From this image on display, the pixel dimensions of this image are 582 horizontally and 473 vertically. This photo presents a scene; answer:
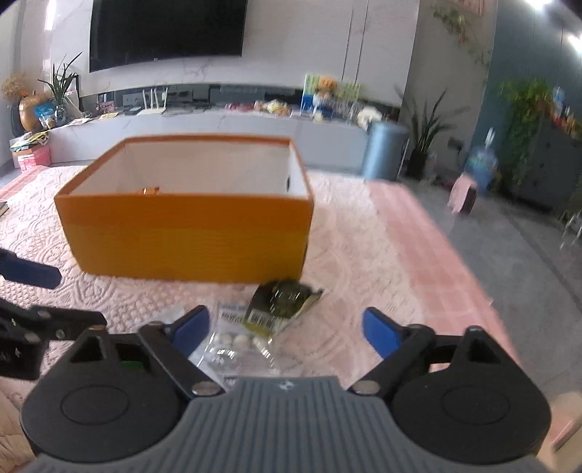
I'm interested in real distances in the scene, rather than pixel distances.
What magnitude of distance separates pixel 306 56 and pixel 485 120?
5.358ft

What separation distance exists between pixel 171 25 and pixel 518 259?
2686 millimetres

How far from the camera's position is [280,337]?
0.886 ft

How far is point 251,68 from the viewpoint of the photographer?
160.3 centimetres

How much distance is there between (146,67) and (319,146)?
1.44 meters

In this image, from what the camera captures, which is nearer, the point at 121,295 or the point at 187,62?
the point at 121,295

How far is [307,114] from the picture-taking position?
171.8cm

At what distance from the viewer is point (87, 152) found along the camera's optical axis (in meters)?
1.60

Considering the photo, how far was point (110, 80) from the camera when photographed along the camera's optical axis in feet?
4.95

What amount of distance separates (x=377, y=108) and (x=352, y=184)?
1589 millimetres

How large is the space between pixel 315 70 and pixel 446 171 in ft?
4.65

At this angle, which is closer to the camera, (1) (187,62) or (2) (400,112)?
(1) (187,62)

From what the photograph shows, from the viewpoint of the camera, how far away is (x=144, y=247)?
0.27 m

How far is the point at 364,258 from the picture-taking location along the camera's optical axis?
0.39 metres

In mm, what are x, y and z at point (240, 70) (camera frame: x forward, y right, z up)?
(1604, -324, 1221)

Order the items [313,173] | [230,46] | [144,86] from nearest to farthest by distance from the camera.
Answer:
1. [313,173]
2. [230,46]
3. [144,86]

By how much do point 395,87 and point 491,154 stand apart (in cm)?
99.5

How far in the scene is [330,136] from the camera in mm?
1673

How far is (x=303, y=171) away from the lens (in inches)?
12.91

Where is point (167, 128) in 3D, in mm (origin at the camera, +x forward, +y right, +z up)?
(1591, -808, 785)

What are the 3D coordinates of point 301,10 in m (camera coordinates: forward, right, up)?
(1.329, 0.099, 1.583)

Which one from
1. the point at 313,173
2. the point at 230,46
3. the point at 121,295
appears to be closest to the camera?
the point at 121,295

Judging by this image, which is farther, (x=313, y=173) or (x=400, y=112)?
(x=400, y=112)
